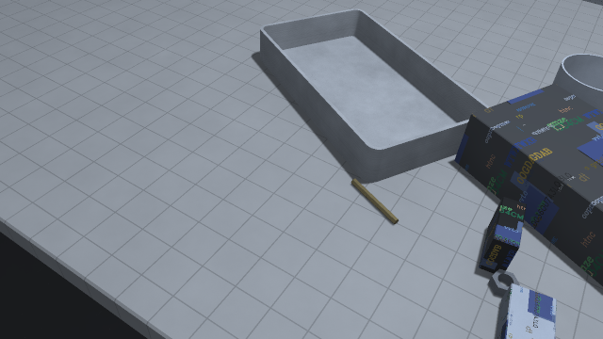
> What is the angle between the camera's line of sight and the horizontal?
43°
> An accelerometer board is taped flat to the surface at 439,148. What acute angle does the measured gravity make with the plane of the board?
0°
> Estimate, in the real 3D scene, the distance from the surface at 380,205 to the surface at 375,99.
17.9cm
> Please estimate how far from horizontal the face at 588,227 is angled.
90°
